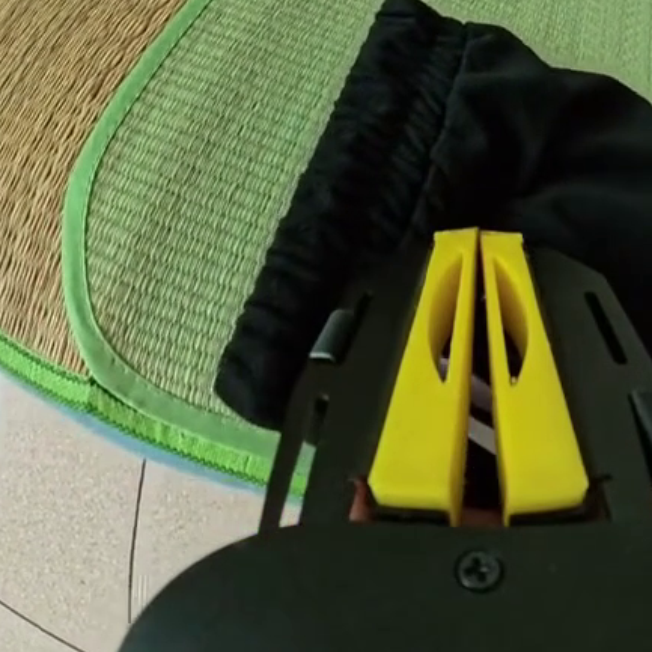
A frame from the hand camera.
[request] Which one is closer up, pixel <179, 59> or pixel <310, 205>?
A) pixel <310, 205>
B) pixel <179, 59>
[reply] A
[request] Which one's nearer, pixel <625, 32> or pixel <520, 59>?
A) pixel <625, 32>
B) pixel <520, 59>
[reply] B
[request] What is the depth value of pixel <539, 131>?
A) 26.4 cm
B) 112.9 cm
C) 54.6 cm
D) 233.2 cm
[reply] A
